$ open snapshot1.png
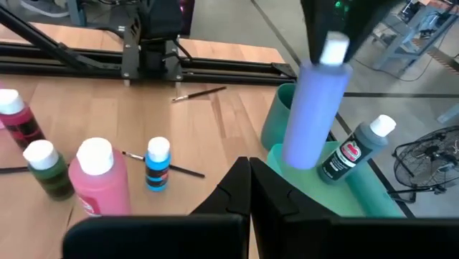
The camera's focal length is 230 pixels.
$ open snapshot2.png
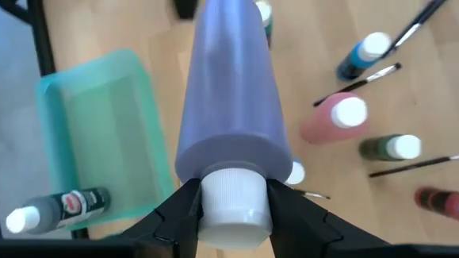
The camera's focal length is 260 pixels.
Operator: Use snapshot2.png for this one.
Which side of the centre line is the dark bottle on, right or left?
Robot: Left.
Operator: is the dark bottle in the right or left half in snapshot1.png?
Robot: Right.
